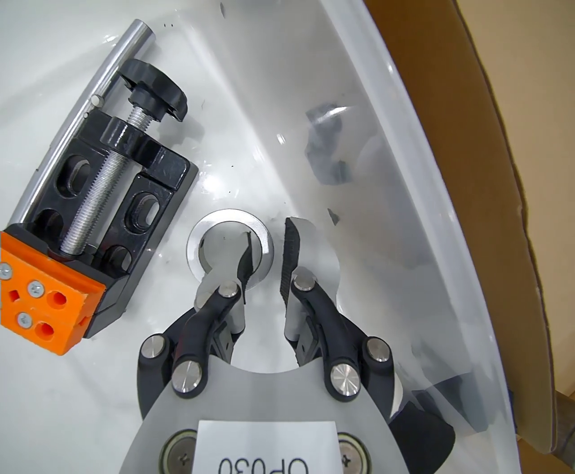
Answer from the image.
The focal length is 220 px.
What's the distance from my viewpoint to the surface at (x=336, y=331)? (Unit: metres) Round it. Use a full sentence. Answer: From the viewpoint of this photo, the surface at (x=336, y=331) is 0.07 metres away.
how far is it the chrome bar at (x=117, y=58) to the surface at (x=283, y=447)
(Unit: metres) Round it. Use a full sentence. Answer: From the chrome bar at (x=117, y=58) to the surface at (x=283, y=447) it is 0.18 metres.
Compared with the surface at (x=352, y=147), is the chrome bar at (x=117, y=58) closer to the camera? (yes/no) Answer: No.
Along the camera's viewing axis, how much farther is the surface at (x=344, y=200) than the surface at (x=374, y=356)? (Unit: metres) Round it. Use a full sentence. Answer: The additional distance from the camera to the surface at (x=344, y=200), beyond the surface at (x=374, y=356), is 0.02 metres.
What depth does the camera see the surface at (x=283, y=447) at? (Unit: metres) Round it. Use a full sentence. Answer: From the viewpoint of this photo, the surface at (x=283, y=447) is 0.05 metres away.
